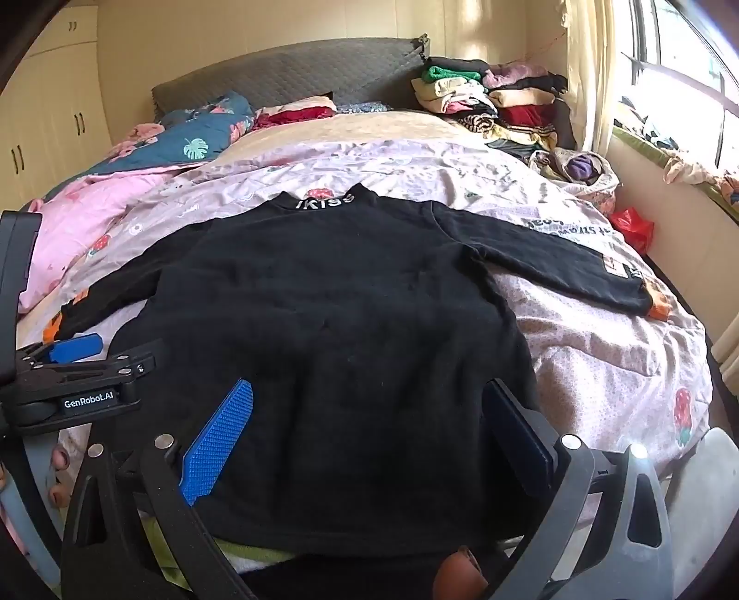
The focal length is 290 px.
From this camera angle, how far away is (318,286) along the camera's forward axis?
27.7 centimetres

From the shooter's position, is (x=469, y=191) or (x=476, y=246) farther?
(x=469, y=191)

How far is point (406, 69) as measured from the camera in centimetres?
148.0

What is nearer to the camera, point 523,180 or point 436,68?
point 523,180

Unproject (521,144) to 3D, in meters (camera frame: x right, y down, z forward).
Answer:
(0.917, -0.940, 1.320)

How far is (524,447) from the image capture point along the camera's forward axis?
2.79 inches

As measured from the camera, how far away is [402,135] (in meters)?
0.868

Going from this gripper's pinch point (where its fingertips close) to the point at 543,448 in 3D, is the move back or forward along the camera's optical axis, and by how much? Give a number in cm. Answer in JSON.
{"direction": "back", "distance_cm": 6.8}

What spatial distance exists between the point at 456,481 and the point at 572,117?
1896mm

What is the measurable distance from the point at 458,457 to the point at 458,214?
1.056 feet

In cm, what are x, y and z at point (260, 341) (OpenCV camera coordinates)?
(-8.8, 3.3, 22.1)

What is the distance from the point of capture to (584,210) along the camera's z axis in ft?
1.322

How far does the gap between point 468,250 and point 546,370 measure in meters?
0.152

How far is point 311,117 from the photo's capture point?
1400mm

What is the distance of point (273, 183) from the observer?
1.781 ft

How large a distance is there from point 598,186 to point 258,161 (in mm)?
1424

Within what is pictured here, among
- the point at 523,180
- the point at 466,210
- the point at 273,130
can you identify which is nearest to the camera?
the point at 466,210

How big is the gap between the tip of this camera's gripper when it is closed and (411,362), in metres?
0.082

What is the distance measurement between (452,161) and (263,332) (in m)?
0.570

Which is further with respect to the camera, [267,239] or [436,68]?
[436,68]

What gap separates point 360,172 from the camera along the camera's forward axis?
54.4 cm

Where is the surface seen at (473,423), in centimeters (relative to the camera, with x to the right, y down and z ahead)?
(7.1, 8.2, 16.8)

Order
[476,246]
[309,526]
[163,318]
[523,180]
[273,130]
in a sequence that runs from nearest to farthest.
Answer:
[309,526] → [163,318] → [476,246] → [523,180] → [273,130]

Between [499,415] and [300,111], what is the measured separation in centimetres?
179.4

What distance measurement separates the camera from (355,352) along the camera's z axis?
21.4cm

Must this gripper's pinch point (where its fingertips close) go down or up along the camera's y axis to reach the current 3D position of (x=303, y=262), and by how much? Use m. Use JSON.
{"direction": "up", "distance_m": 0.079}

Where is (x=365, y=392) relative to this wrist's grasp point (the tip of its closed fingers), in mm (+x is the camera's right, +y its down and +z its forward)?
(-3, 27, 62)
